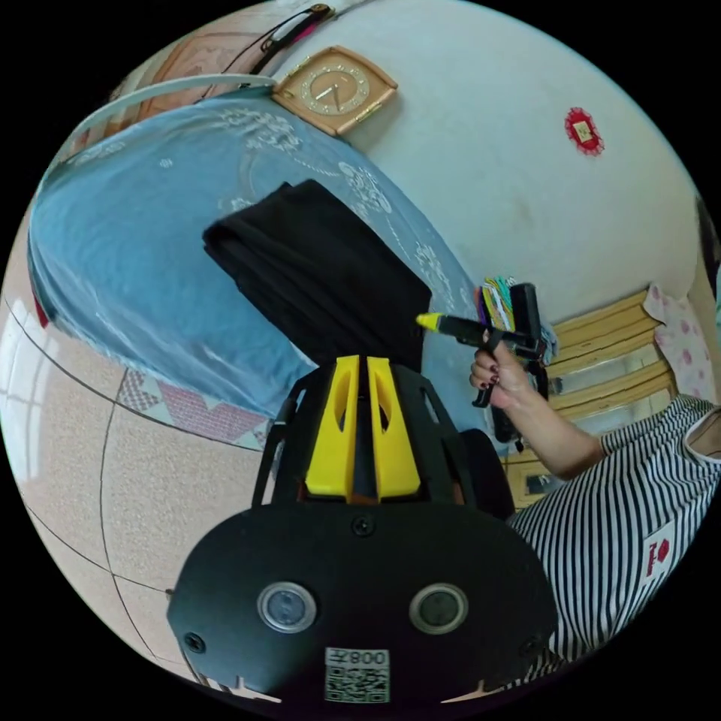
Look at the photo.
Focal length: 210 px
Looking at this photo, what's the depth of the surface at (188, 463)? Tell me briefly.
613 mm or so.

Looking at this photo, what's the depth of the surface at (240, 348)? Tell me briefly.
272 mm or so.

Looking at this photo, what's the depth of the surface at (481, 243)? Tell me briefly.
1147 mm or so.

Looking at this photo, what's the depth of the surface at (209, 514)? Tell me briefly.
605 mm or so.

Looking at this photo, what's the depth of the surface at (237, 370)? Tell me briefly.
300 mm or so.

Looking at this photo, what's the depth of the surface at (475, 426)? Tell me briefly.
751 mm or so.

